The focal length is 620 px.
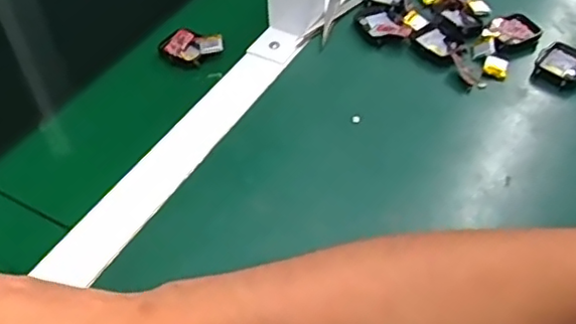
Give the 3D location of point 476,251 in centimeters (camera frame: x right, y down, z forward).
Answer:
(9.9, 4.7, 32.9)

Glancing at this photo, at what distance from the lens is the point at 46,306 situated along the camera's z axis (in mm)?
314

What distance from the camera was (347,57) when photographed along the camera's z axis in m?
0.540

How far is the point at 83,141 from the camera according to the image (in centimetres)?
94.2

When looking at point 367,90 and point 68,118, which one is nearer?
point 367,90

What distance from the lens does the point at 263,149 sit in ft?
1.591

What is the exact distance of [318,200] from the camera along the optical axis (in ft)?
1.480

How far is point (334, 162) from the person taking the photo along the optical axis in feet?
1.552

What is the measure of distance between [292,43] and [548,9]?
24.3 centimetres

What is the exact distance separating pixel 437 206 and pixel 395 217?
0.112 feet

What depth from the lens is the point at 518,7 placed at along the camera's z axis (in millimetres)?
564

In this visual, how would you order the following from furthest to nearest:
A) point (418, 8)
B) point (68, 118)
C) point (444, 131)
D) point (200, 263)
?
1. point (68, 118)
2. point (418, 8)
3. point (444, 131)
4. point (200, 263)

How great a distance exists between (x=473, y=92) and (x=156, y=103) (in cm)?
51.4

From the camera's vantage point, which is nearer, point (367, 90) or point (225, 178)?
point (225, 178)

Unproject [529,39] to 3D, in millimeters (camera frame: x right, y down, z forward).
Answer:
(212, -108, 543)

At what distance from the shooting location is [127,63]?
86.5cm

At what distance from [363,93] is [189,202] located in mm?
168

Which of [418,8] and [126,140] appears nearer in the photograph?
[418,8]

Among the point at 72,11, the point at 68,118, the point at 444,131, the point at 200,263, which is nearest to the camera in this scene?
the point at 200,263

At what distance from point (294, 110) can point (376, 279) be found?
213 mm

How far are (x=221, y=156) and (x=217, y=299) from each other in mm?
169

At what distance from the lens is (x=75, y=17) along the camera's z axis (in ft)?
2.714

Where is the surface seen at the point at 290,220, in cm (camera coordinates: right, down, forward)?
(0.2, 4.1, 44.0)
